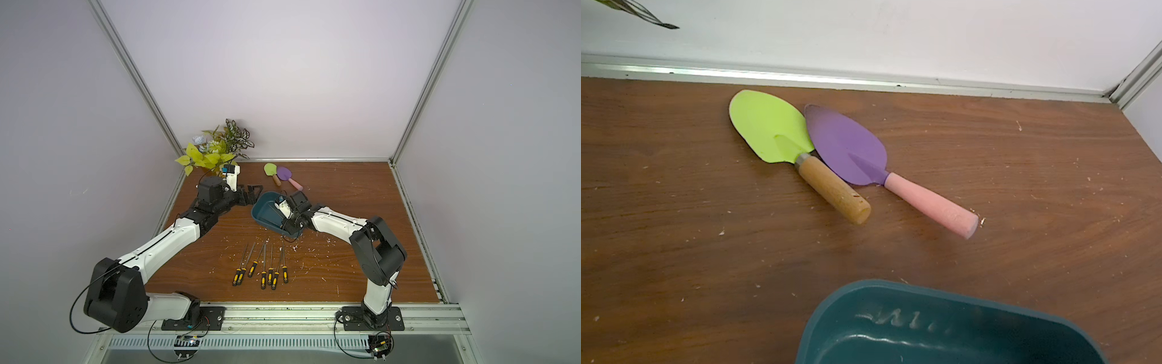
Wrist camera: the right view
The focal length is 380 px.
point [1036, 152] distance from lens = 52.4 cm.
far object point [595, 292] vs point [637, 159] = Point [637, 159].
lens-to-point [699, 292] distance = 31.2 cm.
